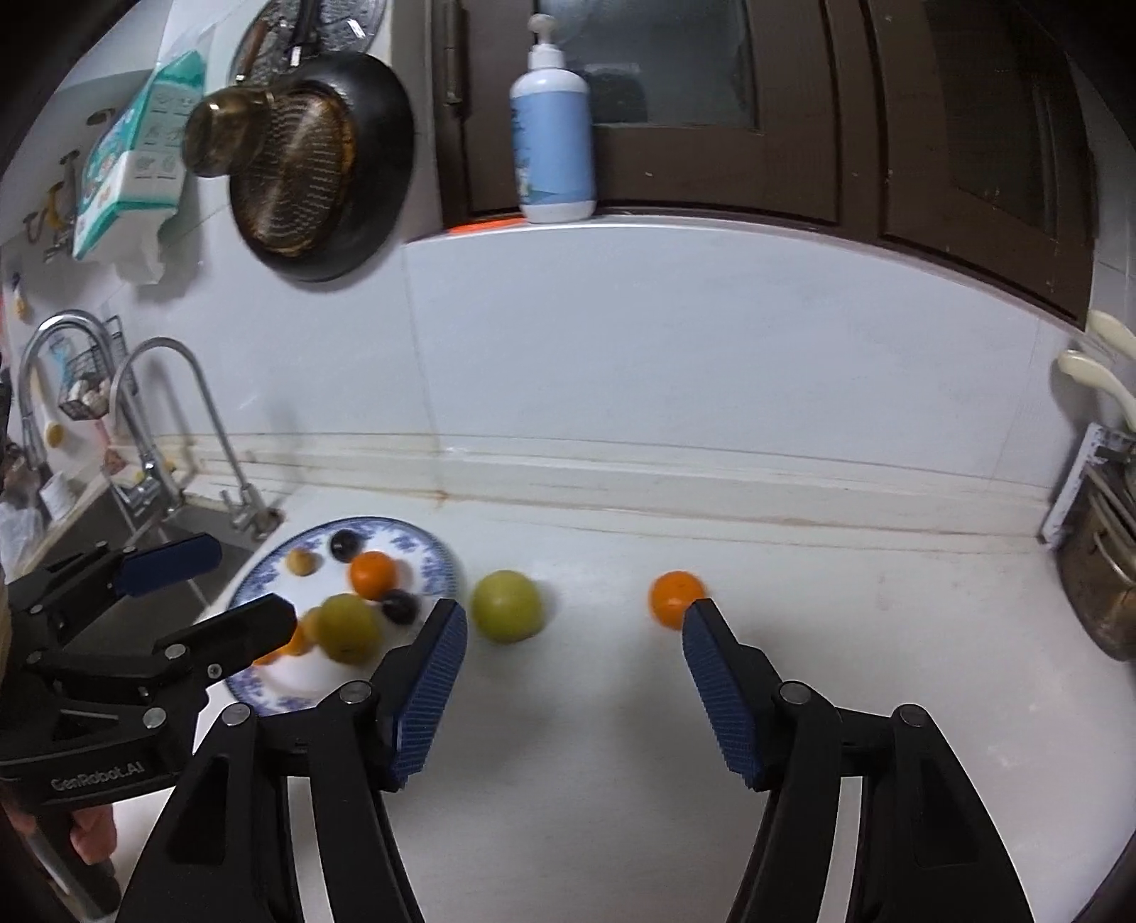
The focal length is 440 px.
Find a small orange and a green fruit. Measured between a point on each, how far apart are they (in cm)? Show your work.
Small orange: at (675, 598), depth: about 27.5 cm
Green fruit: at (508, 605), depth: about 27.0 cm
Gap in the image plane: about 10.8 cm
Depth gap = 27.5 - 27.0 = 0.5 cm
Straight-line distance = sqrt(gap in the image plane^2 + depth gap^2) = sqrt(10.8^2 + 0.5^2) = 10.8 cm
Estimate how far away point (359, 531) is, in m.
0.374
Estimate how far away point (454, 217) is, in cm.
34.2
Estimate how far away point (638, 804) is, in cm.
18.9
